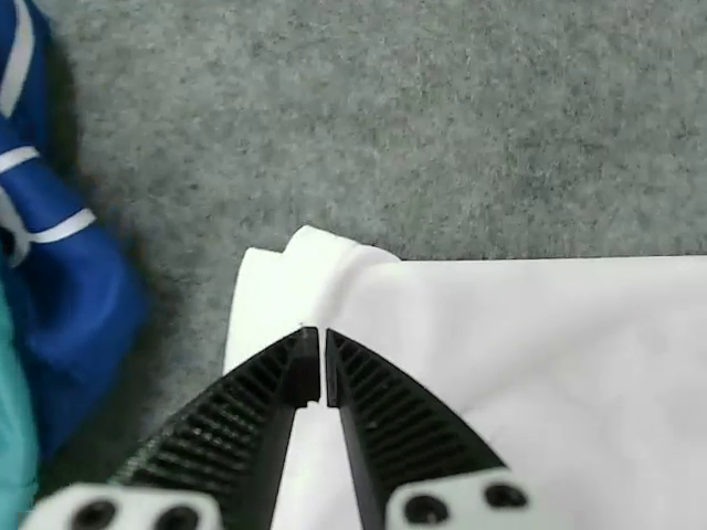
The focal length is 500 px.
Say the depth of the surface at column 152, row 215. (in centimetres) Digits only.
17.0
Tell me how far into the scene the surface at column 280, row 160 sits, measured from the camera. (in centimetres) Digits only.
17.7
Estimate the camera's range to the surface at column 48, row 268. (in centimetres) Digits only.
13.3
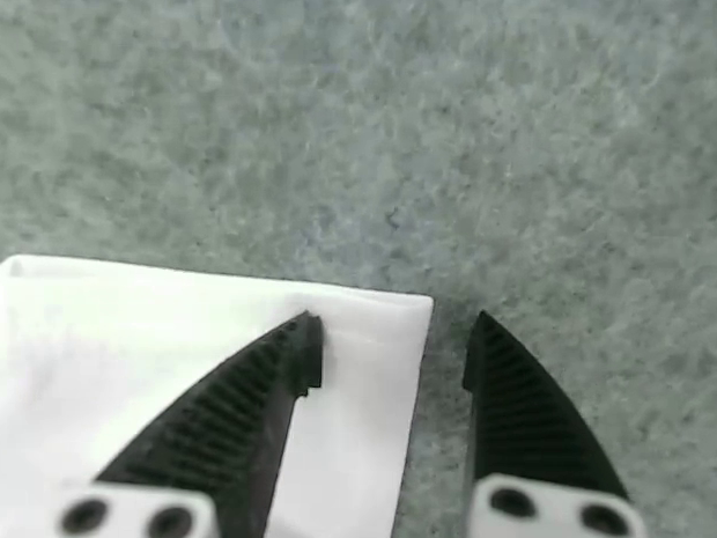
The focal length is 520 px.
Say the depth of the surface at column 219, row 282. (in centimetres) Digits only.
11.4
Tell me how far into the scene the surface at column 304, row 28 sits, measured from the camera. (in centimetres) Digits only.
10.0
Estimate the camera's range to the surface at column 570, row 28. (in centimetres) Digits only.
10.4
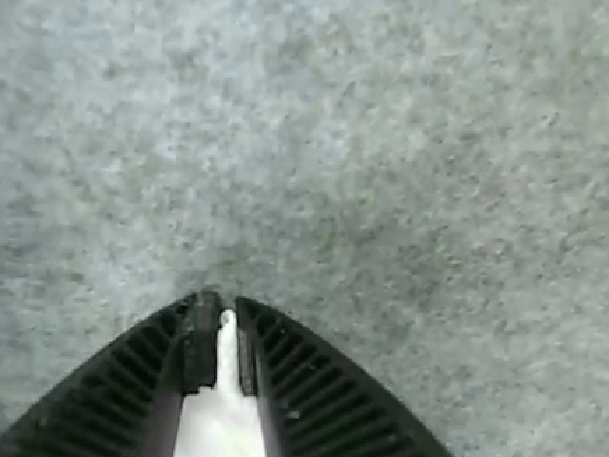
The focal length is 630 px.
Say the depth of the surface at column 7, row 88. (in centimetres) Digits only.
9.8
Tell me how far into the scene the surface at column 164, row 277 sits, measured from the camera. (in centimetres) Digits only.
11.4
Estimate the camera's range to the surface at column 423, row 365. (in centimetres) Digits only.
12.9
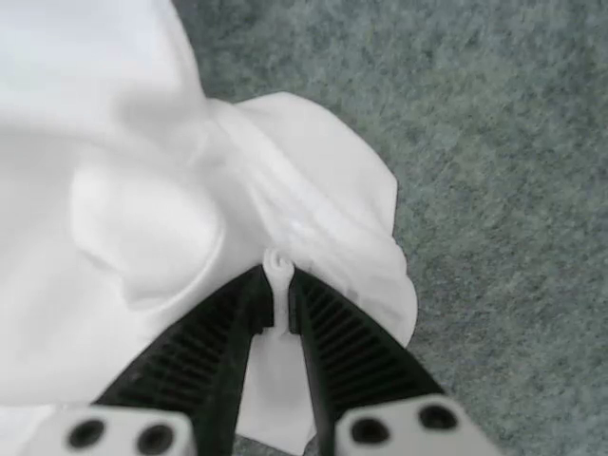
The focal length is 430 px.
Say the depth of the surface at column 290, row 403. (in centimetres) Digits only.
13.7
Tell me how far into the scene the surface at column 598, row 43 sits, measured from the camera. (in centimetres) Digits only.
11.2
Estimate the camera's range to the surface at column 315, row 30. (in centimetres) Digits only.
10.2
